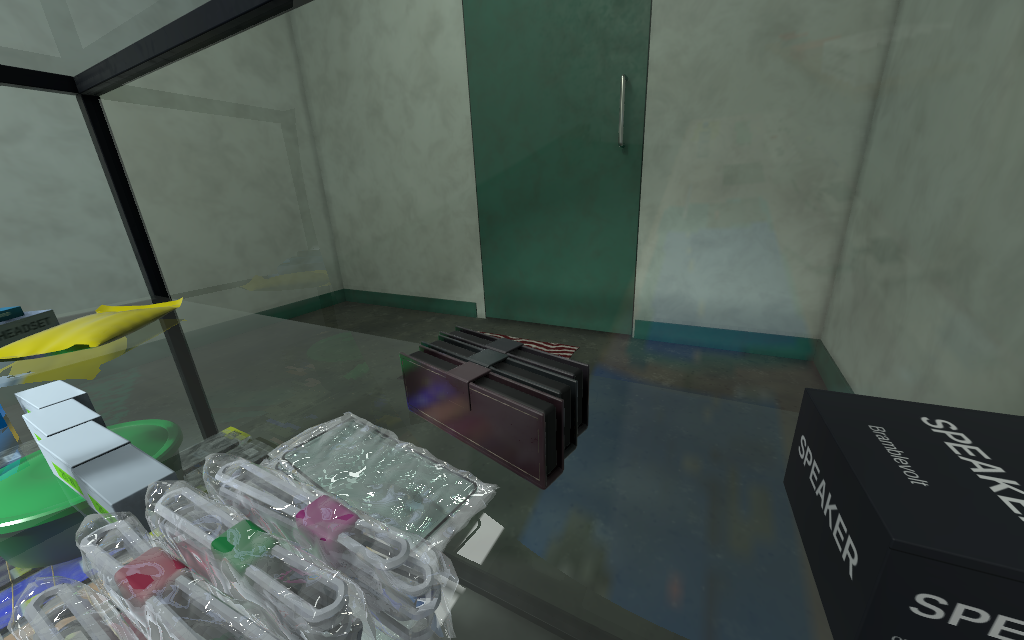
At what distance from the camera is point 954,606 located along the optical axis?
0.124m

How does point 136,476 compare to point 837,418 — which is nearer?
point 837,418

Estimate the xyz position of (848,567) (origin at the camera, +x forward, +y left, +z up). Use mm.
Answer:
(152, -137, -101)

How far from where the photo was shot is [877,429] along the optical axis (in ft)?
0.590

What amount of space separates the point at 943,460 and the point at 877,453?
0.023 meters

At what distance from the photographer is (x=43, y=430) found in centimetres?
28.9

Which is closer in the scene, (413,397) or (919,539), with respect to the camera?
(919,539)

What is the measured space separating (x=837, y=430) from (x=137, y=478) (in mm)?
397

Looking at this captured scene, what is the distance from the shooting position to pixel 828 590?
16.7 cm

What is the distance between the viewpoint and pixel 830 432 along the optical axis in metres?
0.180

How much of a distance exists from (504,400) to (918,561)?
0.188m

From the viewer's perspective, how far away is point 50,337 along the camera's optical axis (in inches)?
21.03

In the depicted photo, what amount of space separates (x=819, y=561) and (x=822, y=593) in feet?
0.043

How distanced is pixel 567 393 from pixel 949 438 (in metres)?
0.186

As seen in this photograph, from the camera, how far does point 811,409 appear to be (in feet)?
0.677

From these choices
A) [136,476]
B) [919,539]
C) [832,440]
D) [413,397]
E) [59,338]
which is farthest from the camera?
[59,338]

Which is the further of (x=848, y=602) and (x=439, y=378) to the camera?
(x=439, y=378)

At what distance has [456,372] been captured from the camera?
28.1 centimetres

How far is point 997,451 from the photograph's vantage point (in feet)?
0.531

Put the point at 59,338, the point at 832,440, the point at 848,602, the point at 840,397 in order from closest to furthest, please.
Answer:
the point at 848,602 → the point at 832,440 → the point at 840,397 → the point at 59,338

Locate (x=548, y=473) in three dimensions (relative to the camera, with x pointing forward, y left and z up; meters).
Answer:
(0.249, -0.024, -0.103)

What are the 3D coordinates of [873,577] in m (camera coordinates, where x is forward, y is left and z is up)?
(0.134, -0.130, -0.093)

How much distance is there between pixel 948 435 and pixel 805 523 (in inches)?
3.02
